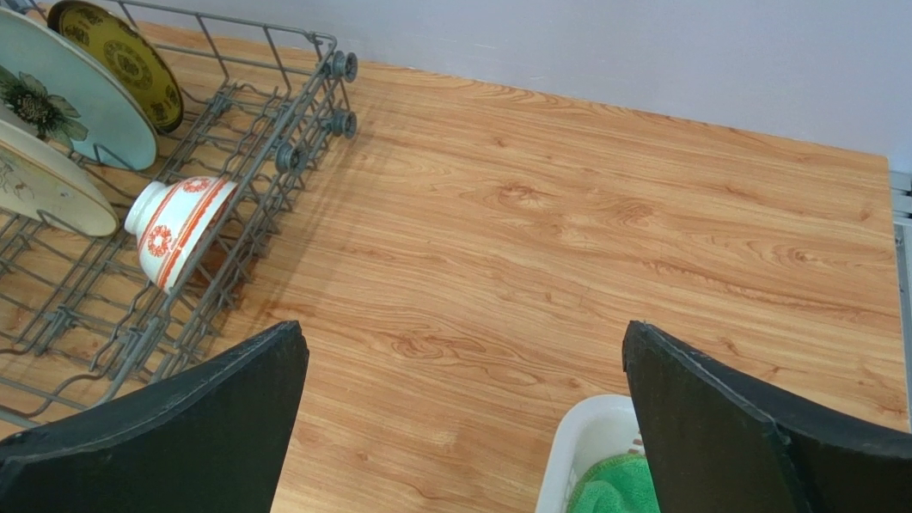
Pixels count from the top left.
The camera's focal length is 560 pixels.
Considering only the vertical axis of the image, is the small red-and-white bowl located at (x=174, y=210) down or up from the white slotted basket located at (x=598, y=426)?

up

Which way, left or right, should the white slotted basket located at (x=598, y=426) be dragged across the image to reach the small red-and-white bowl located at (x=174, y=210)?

left

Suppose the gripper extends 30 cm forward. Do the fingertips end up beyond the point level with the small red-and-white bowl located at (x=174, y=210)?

yes

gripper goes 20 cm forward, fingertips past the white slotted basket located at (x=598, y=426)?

yes

